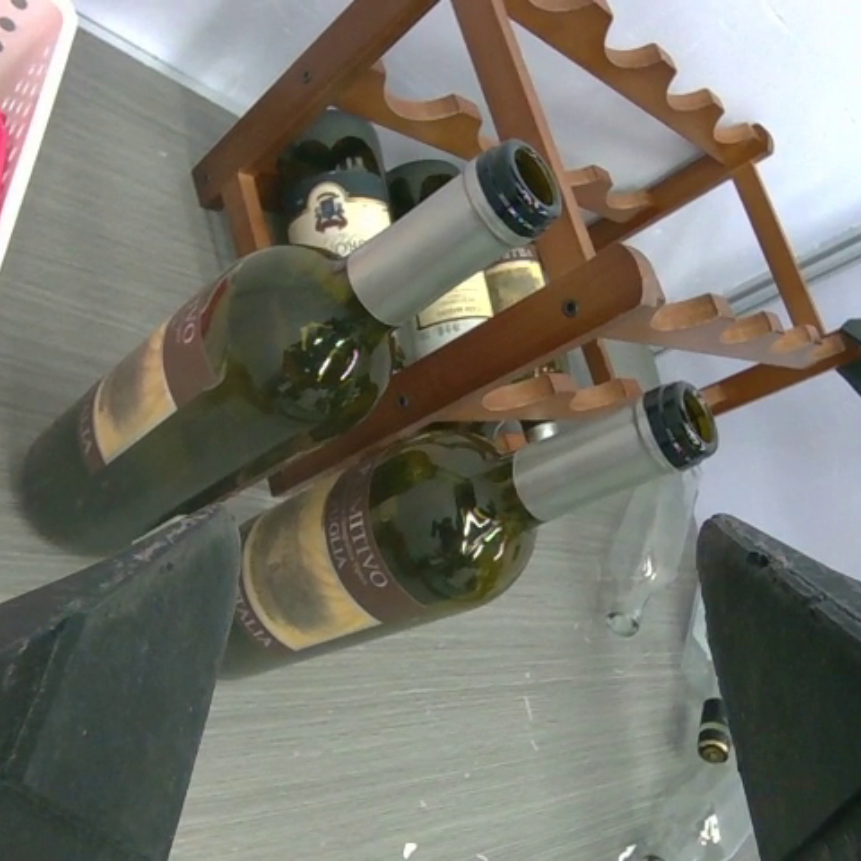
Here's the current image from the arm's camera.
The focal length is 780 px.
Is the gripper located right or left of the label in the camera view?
right
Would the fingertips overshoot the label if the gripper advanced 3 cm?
No
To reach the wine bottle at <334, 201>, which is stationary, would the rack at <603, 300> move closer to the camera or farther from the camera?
farther
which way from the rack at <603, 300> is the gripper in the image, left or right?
left
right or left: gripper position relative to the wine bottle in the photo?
right
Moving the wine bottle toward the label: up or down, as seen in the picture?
down
